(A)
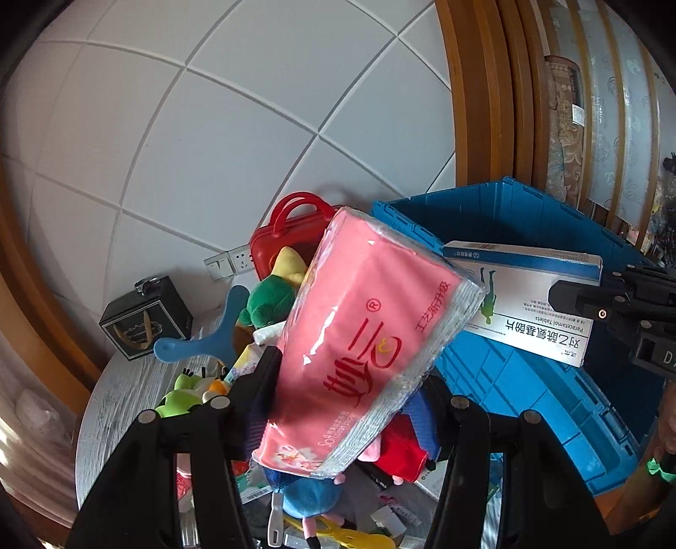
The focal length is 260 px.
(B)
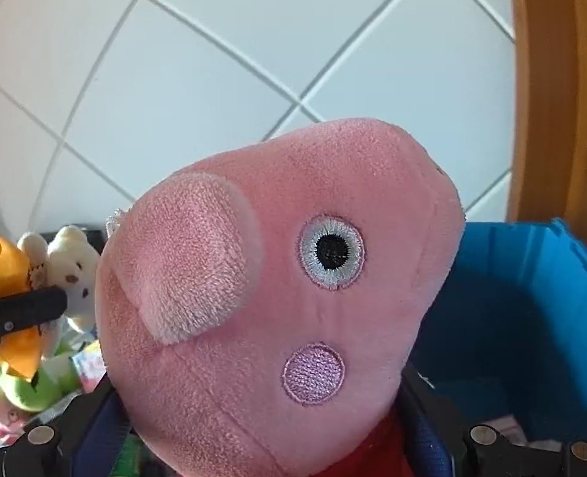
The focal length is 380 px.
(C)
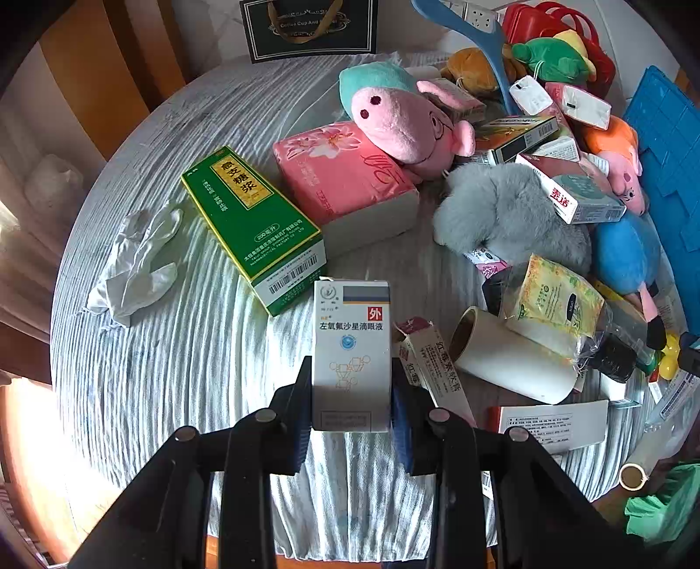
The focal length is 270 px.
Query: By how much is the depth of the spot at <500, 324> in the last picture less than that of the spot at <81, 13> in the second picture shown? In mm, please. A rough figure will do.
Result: 507 millimetres
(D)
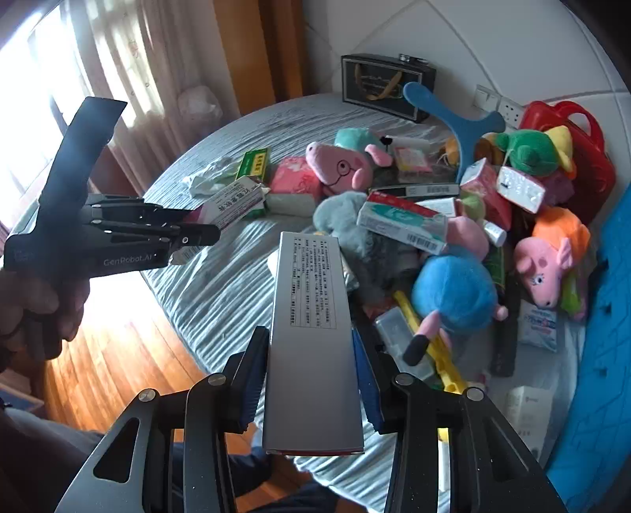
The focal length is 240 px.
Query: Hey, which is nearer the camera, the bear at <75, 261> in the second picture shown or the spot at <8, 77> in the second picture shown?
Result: the bear at <75, 261> in the second picture shown
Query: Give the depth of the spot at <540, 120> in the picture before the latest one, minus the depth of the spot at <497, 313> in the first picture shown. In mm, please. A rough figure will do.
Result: 33 millimetres
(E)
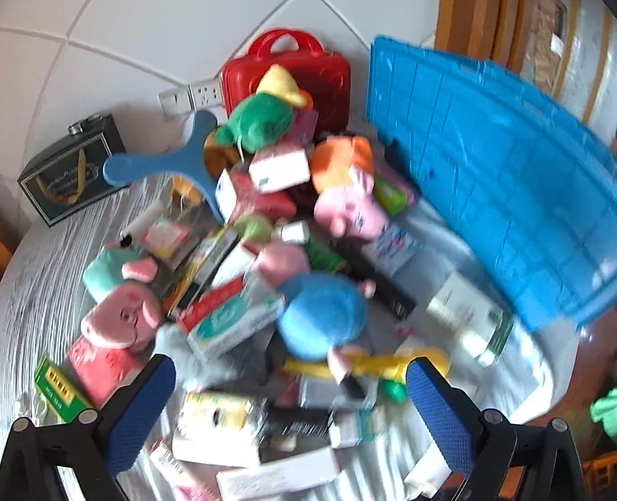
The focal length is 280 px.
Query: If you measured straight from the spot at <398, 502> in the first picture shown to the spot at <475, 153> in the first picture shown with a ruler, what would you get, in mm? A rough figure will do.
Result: 924 millimetres
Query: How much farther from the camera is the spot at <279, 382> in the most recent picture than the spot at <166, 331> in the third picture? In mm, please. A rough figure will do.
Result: 101 millimetres
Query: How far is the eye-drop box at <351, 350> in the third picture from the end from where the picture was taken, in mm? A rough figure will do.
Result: 101 millimetres
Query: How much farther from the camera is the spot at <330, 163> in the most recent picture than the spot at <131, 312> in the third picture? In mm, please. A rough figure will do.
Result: 263 millimetres
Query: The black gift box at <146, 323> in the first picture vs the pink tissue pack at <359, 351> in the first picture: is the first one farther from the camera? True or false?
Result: true
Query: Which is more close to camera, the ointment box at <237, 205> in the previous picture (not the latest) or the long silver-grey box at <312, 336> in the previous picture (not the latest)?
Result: the long silver-grey box
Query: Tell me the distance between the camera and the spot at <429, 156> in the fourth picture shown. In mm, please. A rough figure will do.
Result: 455 millimetres
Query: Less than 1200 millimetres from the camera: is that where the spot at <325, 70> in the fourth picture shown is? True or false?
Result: true
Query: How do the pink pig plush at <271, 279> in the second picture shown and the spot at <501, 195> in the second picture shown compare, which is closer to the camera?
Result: the pink pig plush at <271, 279> in the second picture shown
